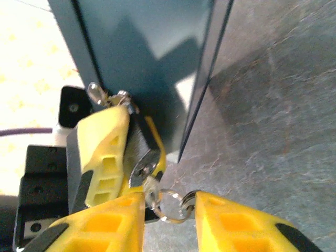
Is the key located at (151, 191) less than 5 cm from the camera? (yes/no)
No
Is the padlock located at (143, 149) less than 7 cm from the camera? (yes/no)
No
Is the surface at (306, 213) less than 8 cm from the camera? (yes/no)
No
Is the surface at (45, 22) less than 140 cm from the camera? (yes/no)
Yes
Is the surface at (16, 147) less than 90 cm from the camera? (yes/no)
Yes
